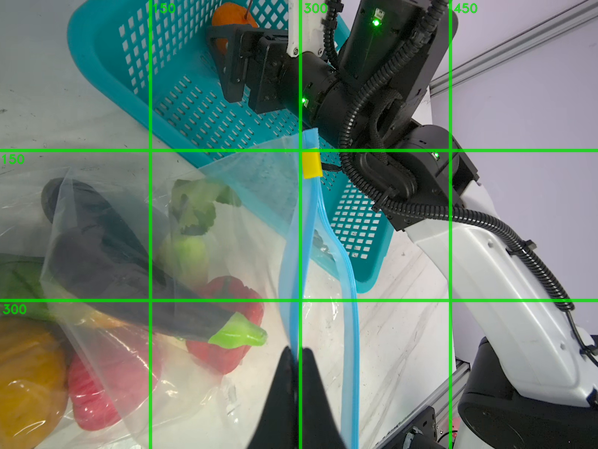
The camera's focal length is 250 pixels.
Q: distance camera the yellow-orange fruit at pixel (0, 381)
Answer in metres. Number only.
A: 0.161
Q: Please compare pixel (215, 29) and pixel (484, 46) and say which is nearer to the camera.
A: pixel (215, 29)
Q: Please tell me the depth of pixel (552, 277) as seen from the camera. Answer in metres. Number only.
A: 0.189
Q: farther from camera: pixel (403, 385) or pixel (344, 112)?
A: pixel (403, 385)
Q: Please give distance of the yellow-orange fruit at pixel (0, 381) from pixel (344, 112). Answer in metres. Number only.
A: 0.289
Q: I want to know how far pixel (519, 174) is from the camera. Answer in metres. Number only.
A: 0.583
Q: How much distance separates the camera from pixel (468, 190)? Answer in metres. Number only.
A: 0.206
